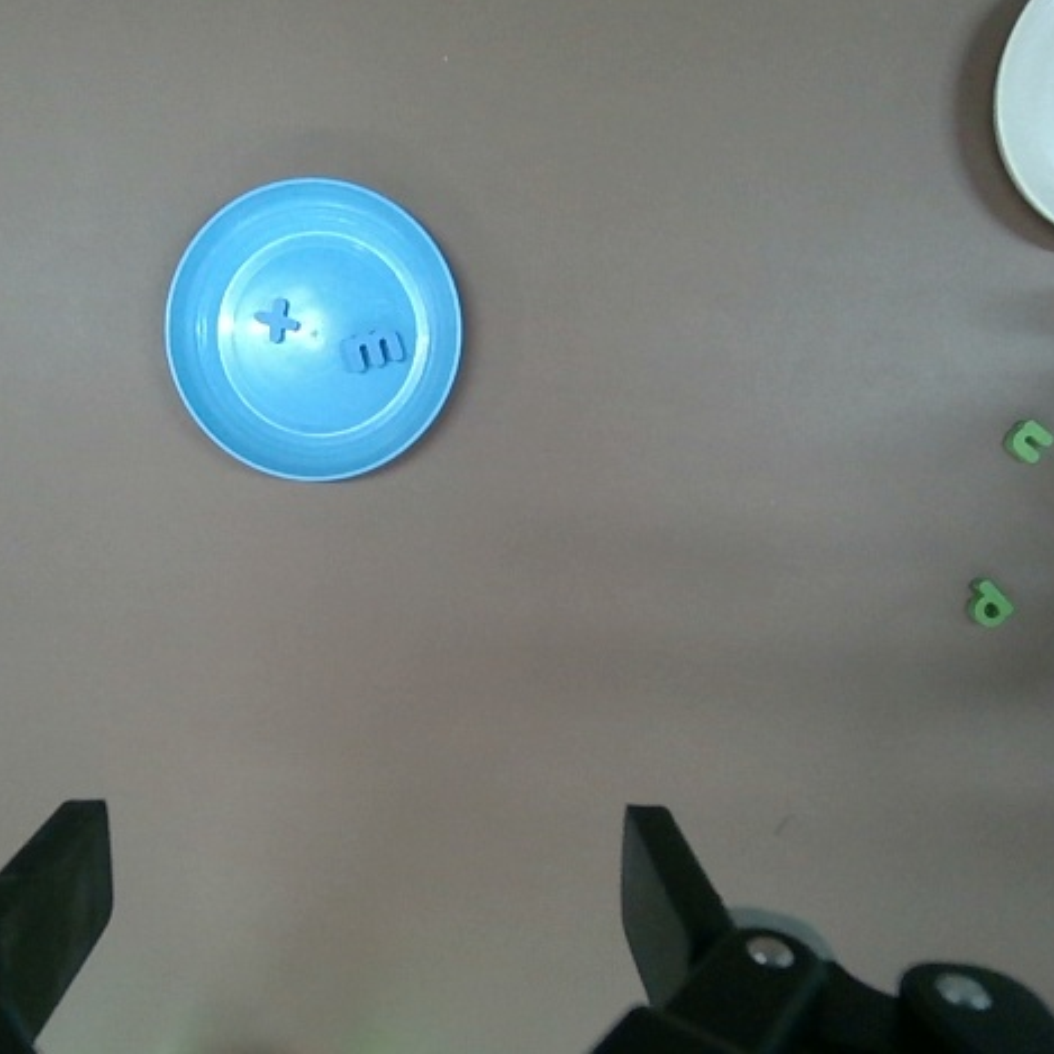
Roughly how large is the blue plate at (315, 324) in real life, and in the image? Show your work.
True size ≈ 19.7 cm
Edges: (313, 180), (313, 479)
Size in the image = 479 - 180 = 299 px
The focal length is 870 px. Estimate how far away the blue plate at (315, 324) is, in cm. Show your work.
Distance = focal length × true size / size in the image = 870 × 19.7 / 299 = 57.3 cm
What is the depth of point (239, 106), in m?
0.586
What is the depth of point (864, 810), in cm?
65.1
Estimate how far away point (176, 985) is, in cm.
67.6
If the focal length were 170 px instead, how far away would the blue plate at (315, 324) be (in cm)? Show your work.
Distance = focal length × true size / size in the image = 170 × 19.7 / 299 = 11.2 cm
